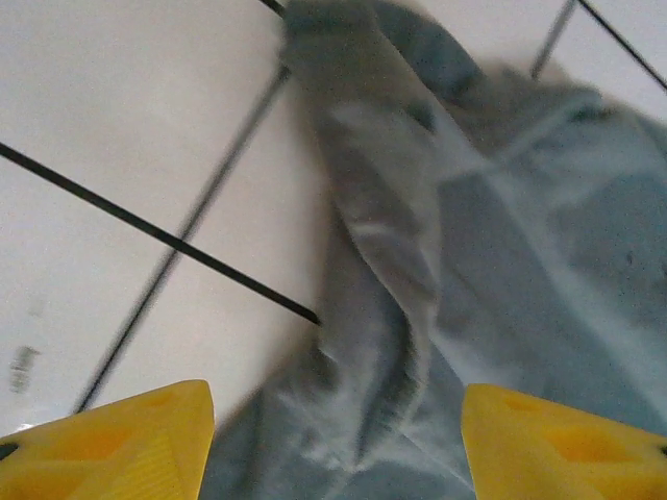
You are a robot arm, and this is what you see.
Q: How far is the point at (x=604, y=344) from where the picture was taken, in millimetres? Reply in plain English.
A: Its depth is about 220 millimetres.
Q: Give the depth of the point at (x=108, y=157) relative to the camera. Give it in millimetres. Reply in plain English.
A: It's roughly 148 millimetres from the lens.
Q: Tell me how far into the scene the point at (x=355, y=46) sits, measured from the camera. Give it in millimetres. Reply in plain English.
A: 160 millimetres or so.
Q: How far away does the point at (x=180, y=421) sit from the point where this was shot, in millimetres? Reply in plain English.
A: Around 76 millimetres.
Q: Depth to the point at (x=127, y=238), please. Give it in millimetres. Reply in plain English.
A: Around 151 millimetres.
Q: Tell me the distance from the camera to the point at (x=562, y=432). Give it in millimetres. Reply in plain English.
A: The point at (x=562, y=432) sits about 70 millimetres away.
Q: What distance separates the point at (x=625, y=391) from the camera, in millimetres? Reply in plain English.
A: It's 227 millimetres away.
